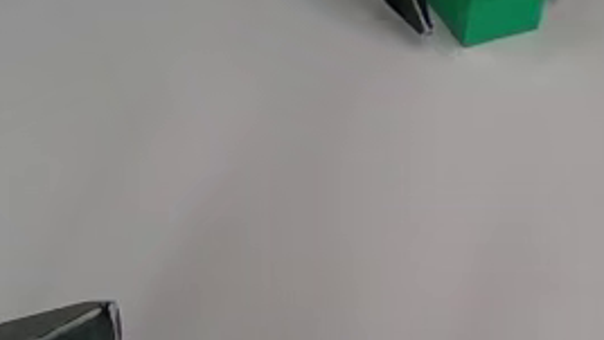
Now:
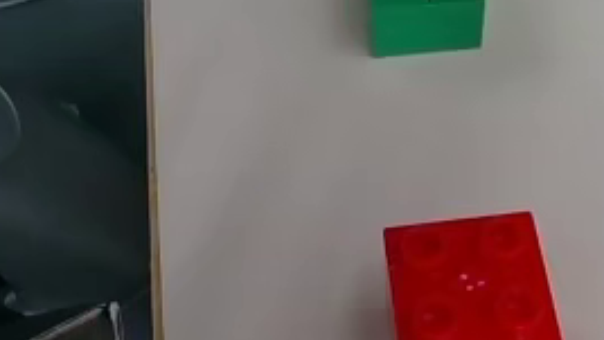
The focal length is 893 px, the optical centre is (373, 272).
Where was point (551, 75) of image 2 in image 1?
[316, 288]
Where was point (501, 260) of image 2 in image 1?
out of view
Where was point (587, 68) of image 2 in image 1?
[353, 280]
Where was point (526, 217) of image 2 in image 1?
out of view
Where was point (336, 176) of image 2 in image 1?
out of view
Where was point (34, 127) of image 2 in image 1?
out of view
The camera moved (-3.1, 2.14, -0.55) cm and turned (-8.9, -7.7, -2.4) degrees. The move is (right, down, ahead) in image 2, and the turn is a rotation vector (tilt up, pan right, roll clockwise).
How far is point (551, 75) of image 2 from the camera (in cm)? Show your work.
In image 1: (316, 288)
Lens distortion: small
Corrected for the turn = (316, 288) rotated by (8.9, 7.7, 2.4) degrees = (439, 148)
Shift in x = 439 − 551 = -112 px
Pixels from centre = 439 − 373 = 66 px
Depth = (focal length × move right − pixels from centre × move ahead) ÷ shift = (893 × (-3.1) − 66 × (-0.55)) ÷ (-112) = (-2768.3 − (-36.3)) ÷ (-112) = -2732 ÷ (-112) = 24.4 cm
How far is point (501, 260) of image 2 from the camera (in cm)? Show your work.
In image 1: out of view, so can't triangulate
Depth ≈ 17.2 cm
